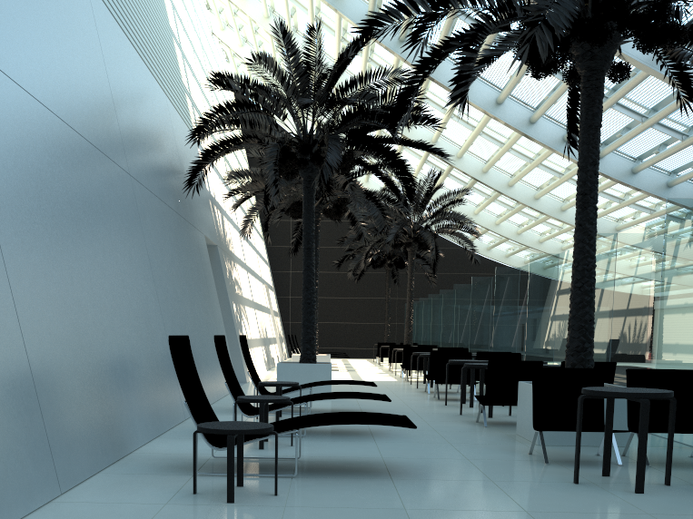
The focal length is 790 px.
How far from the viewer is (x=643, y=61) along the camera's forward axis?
15.2 m

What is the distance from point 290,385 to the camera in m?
10.5

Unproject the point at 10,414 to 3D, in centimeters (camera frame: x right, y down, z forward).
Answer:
(-216, 97, 490)

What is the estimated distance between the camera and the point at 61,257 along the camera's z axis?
6.83 m

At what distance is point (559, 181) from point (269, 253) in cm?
1825

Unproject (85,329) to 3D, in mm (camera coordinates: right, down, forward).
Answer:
(-2323, 608, 6982)

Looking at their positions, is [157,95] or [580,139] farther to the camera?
[157,95]

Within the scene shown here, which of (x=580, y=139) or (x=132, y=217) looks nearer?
(x=580, y=139)

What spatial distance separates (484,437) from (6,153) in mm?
5890

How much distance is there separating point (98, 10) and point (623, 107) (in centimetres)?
1167

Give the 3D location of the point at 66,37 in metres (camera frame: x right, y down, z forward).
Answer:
(-3.01, -2.34, 9.04)

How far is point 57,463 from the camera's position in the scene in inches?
215

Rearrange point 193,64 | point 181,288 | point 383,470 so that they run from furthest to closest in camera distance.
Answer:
point 193,64
point 181,288
point 383,470

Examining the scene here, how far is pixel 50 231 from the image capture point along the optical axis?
672 cm

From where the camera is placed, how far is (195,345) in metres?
12.6

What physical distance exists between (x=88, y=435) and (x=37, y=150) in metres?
2.48

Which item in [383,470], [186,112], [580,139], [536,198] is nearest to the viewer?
[383,470]

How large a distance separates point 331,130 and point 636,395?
1081 cm

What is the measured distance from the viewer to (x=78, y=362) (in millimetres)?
6539

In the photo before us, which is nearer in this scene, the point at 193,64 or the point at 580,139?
the point at 580,139

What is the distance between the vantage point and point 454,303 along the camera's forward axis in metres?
22.9

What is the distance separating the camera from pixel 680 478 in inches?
263

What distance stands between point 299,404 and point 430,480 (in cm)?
287
